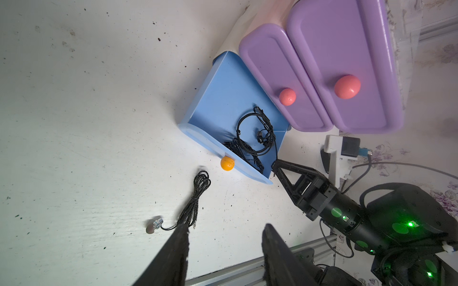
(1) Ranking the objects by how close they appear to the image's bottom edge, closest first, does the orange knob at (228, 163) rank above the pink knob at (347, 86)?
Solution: yes
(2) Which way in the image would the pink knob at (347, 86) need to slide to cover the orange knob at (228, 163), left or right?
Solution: left
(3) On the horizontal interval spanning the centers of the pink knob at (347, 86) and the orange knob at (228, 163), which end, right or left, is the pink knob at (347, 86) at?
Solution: right
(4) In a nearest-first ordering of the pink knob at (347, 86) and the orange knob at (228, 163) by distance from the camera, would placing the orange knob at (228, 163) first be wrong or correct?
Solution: wrong
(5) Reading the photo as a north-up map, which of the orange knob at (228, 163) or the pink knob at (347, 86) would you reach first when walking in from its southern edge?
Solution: the orange knob
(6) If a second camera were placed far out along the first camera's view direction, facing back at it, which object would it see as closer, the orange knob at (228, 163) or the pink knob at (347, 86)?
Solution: the orange knob
